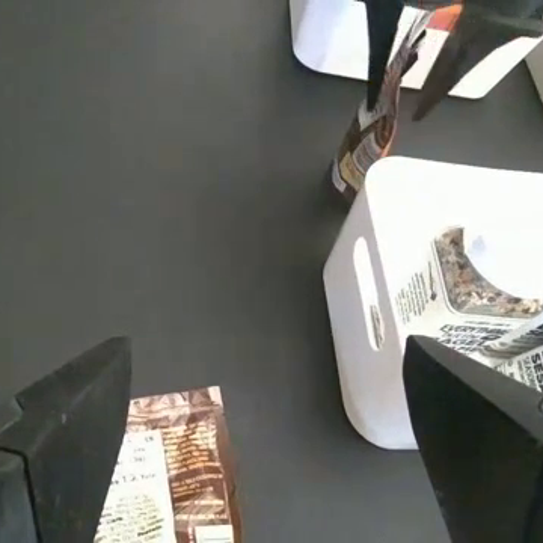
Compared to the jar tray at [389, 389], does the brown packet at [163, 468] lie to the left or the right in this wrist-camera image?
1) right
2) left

2

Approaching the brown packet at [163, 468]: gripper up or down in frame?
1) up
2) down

2

